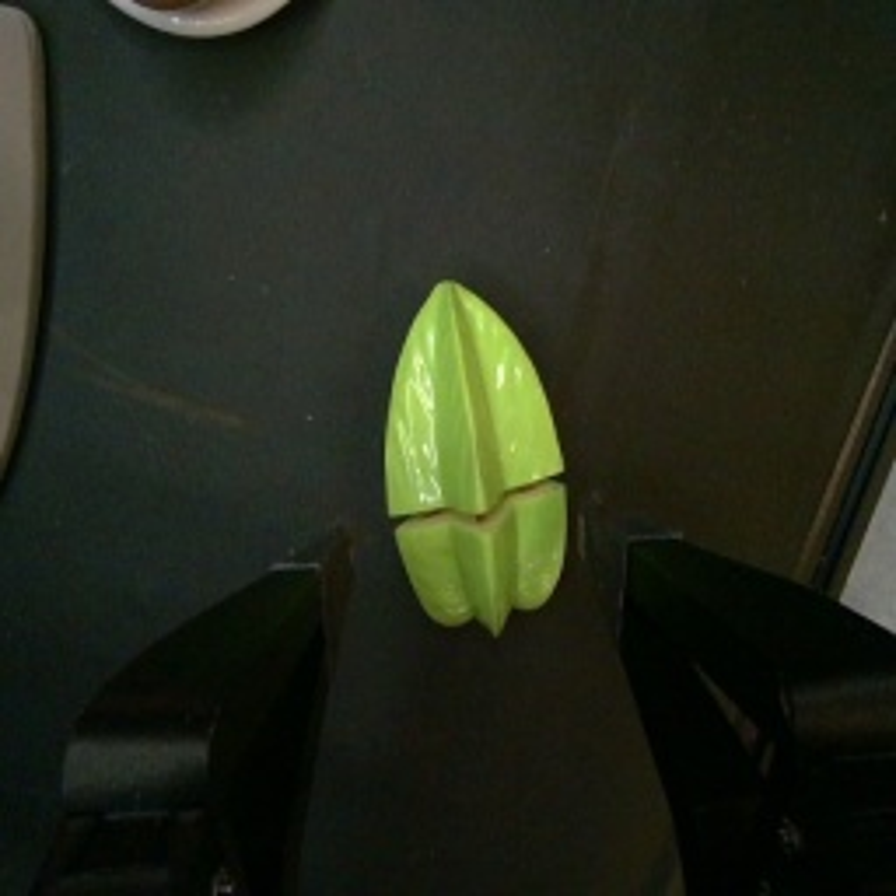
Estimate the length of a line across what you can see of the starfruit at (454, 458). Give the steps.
Real span: about 5.3 cm
Edges: (386, 458), (561, 458)
Span in pixels = 561 - 386 = 175 px
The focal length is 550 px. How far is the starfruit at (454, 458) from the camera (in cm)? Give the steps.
Distance = focal length * real span / span in pixels = 550 * 5.3 / 175 = 16.7 cm
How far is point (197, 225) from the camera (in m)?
0.173
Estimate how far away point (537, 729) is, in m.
0.206
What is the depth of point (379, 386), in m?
0.183
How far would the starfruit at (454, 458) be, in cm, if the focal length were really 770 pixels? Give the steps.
Distance = focal length * real span / span in pixels = 770 * 5.3 / 175 = 23.3 cm
